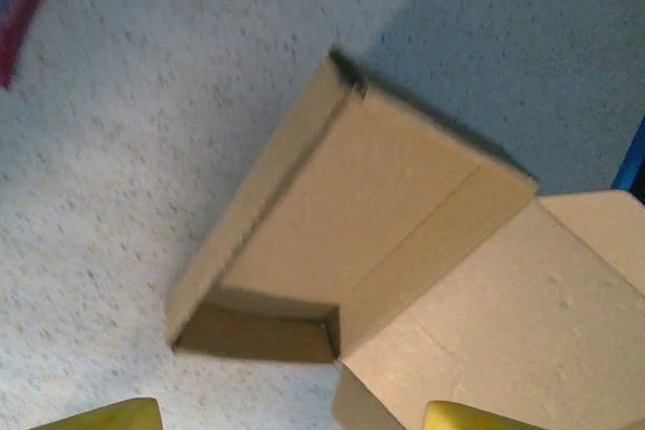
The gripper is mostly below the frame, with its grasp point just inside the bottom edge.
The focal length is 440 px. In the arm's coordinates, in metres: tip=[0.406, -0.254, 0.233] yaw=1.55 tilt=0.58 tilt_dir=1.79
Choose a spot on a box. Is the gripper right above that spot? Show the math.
Box: pixel (383, 241)
Where the gripper would land: (101, 218)
Offset right in the image ≈ 0.177 m
Offset up in the image ≈ -0.028 m
Image right, in the arm's axes = (cos(yaw), sin(yaw)) = (cos(1.55), sin(1.55)) = (0.021, 1.000)
Image up, in the arm's axes = (-sin(yaw), cos(yaw)) = (-1.000, 0.021)
Move = offset right * image right + offset up * image up = 0.177 * (0.021, 1.000) + (-0.028) * (-1.000, 0.021) = (0.032, 0.176) m
New position = tip + move = (0.406, -0.254) + (0.032, 0.176) = (0.438, -0.078) m
Length of the move = sqrt(0.032^2 + 0.176^2) = 0.179 m
Lined up (within 0.02 m)? 0.179 >= 0.02, so no
